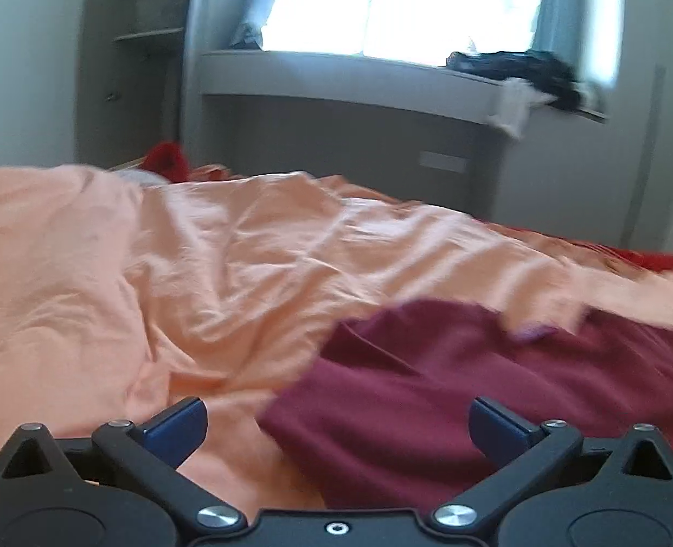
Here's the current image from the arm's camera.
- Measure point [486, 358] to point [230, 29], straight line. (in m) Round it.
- 1.98 metres.
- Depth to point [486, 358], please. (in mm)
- 315 millimetres.
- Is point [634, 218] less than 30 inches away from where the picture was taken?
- No.
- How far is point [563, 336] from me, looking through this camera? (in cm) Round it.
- 34 centimetres.
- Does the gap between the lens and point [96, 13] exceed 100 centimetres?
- Yes.
